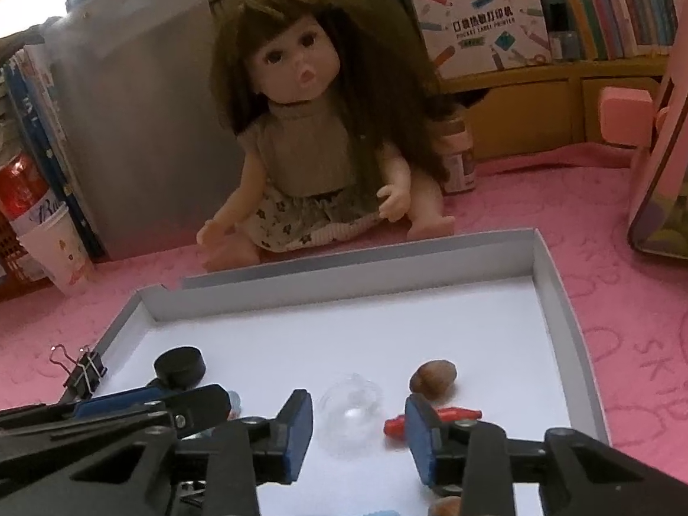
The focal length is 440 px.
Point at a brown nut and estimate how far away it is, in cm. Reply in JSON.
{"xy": [433, 378], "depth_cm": 20.9}
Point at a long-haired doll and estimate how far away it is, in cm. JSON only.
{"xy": [325, 88], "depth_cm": 30.5}
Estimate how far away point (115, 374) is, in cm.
28.7
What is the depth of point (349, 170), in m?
0.34
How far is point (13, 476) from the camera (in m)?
0.08
